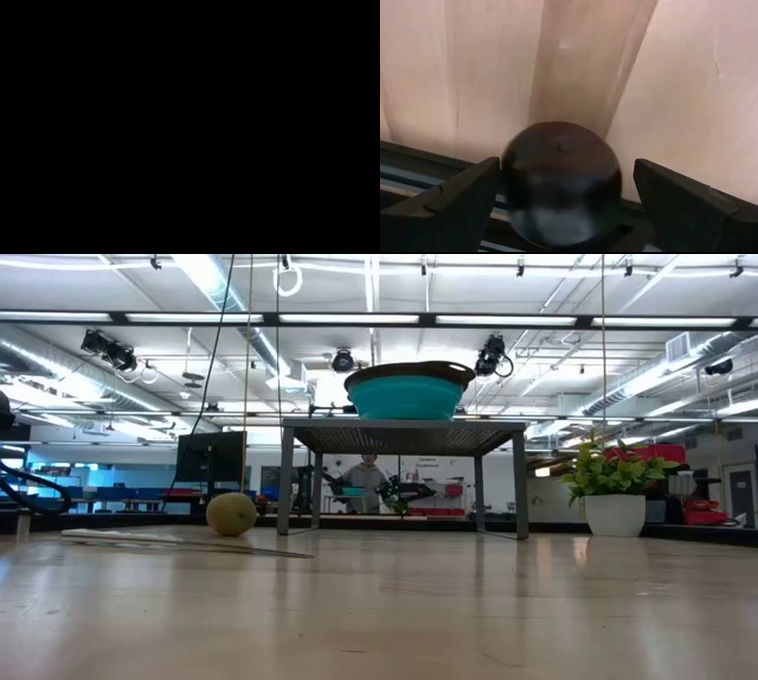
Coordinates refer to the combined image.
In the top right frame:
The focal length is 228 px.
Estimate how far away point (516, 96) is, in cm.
11.6
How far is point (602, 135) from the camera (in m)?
0.12
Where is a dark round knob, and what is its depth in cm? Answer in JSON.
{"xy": [560, 176], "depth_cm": 9.7}
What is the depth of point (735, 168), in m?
0.12
